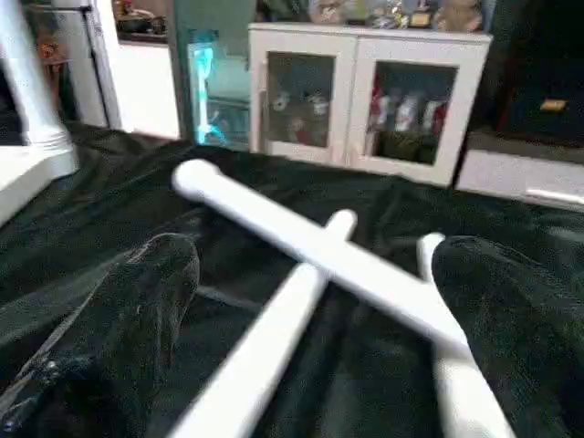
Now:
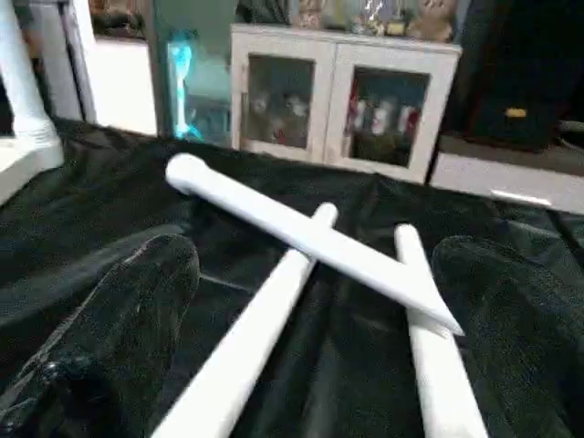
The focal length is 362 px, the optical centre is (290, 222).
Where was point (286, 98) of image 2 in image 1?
[307, 96]
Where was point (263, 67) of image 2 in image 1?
[282, 66]
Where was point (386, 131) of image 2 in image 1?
[411, 128]
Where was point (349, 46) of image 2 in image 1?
[371, 40]
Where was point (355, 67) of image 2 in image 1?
[377, 61]
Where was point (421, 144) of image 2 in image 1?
[448, 141]
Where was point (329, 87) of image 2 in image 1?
[351, 83]
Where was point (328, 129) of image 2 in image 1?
[350, 127]
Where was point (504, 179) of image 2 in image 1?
[539, 176]
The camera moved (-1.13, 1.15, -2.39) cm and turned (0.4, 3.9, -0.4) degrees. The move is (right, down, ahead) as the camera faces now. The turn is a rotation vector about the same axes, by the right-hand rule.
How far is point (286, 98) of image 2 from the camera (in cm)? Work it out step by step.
Same point in image 1: (307, 96)
Lens distortion: small
Without the rotation = (307, 96) rotated by (-0.4, -3.9, 0.4) degrees = (283, 99)
Parallax in x = 283 − 286 = -3 px, too small to triangulate
Depth ≈ 120.1 cm
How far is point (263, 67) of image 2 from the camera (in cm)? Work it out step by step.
Same point in image 1: (282, 66)
Lens distortion: small
Without the rotation = (282, 66) rotated by (-0.4, -3.9, 0.4) degrees = (258, 68)
Parallax in x = 258 − 263 = -5 px, too small to triangulate
Depth ≈ 116.2 cm
